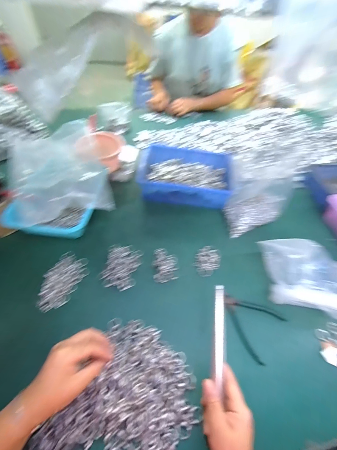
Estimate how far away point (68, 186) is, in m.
0.51
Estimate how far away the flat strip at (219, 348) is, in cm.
32.4
